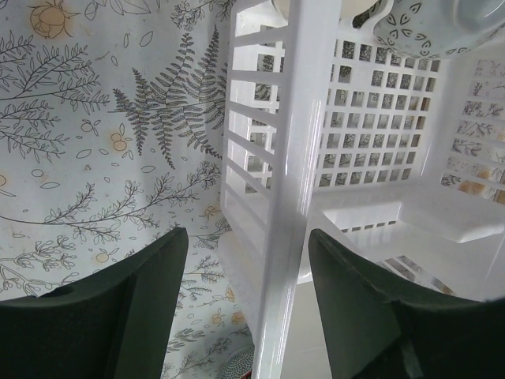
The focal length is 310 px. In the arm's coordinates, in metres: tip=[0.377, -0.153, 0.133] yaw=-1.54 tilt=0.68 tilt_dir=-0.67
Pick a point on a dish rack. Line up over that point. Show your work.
Dish rack: at (393, 138)
Spot straight below the gripper: (246, 232)
Offset right in the picture ≈ 0.227 m
Offset up in the picture ≈ 0.008 m
Picture right, in the arm's axes = (cos(yaw), sin(yaw)) = (cos(-1.54), sin(-1.54)) = (0.031, -1.000)
Picture up, in the arm's axes = (-sin(yaw), cos(yaw)) = (1.000, 0.031)
Move = offset right × picture right + offset up × picture up = 0.227 × (0.031, -1.000) + 0.008 × (1.000, 0.031) = (0.015, -0.227) m
Goal = tip + move = (0.377, -0.153) + (0.015, -0.227) = (0.392, -0.380) m
Length of the move = √(0.015² + (-0.227)²) = 0.227 m
Lined up before moving (within 0.02 m)? 0.227 ≥ 0.02, so no
